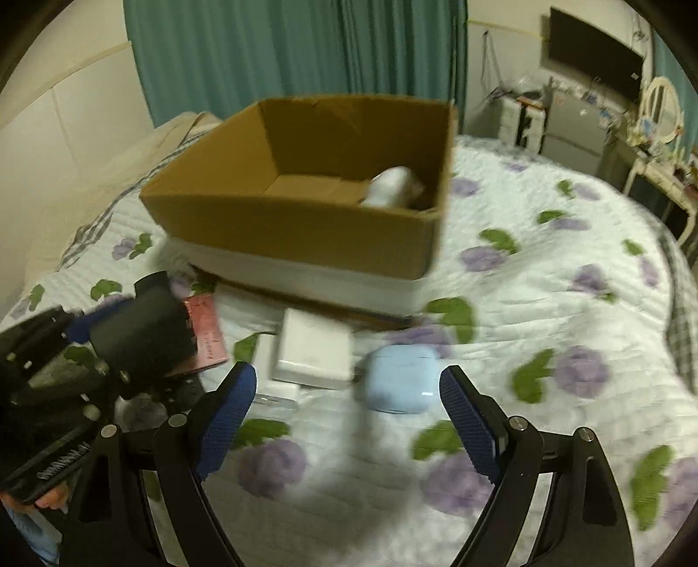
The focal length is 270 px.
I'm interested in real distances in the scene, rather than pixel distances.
Q: Judging from the image, how far is the point at (299, 186) from the point at (403, 507)?
A: 12.6 in
Q: farther from camera: the point at (396, 363) or the point at (278, 162)?
A: The point at (278, 162)
Q: what is distance of the point at (535, 231) to the camera
A: 8.6 in
